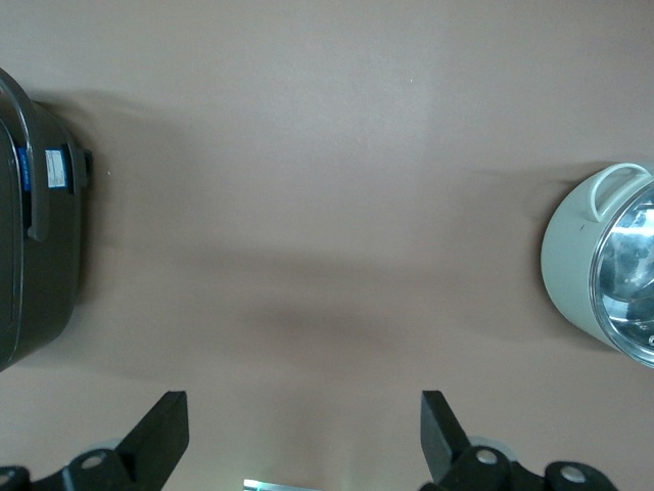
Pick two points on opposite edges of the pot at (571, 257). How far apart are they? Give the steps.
True size ≈ 20.1 cm
Edge pixels: (597, 173), (597, 339)
Size in the image = 339 - 173 = 166 px
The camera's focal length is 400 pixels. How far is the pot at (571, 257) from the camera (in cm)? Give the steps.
Distance = focal length * true size / size in the image = 400 * 20.1 / 166 = 48.4 cm
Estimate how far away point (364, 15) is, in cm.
51.4
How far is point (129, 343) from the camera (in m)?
0.609
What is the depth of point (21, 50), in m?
0.532
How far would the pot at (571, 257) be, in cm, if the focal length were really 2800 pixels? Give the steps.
Distance = focal length * true size / size in the image = 2800 * 20.1 / 166 = 339.0 cm
